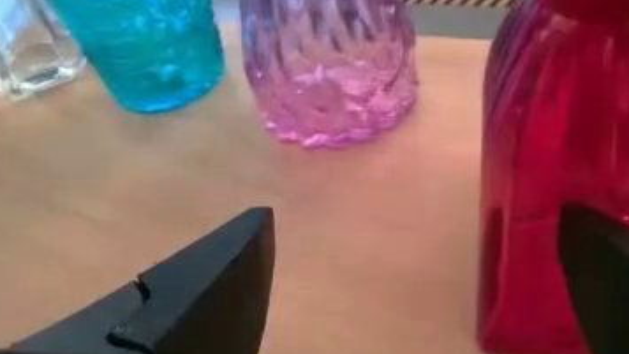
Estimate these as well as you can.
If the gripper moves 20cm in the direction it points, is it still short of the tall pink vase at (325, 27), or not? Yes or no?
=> no
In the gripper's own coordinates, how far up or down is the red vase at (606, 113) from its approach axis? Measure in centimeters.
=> Move the gripper 2.1cm up.
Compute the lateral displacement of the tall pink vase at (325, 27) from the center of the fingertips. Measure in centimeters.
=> 2.5cm to the left, approximately.
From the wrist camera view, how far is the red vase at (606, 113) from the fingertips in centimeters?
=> Around 4.2cm, I'd say.
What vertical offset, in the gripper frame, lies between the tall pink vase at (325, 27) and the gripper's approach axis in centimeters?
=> Approximately 2.0cm up.
